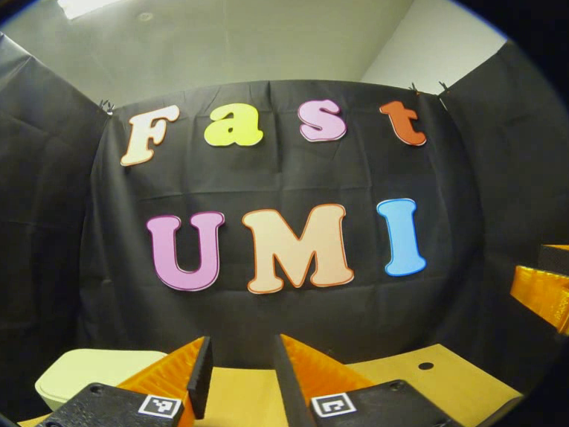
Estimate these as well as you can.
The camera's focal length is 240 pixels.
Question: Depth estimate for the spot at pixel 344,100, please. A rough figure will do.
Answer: Approx. 35 inches.

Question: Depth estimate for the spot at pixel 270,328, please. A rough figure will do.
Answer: Approx. 28 inches.

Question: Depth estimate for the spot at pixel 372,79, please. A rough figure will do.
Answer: Approx. 60 inches.

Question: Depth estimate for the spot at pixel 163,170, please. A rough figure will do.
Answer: Approx. 32 inches.

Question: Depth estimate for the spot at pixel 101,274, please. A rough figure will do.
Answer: Approx. 28 inches.

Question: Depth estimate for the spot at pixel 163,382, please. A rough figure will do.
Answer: Approx. 3 inches.

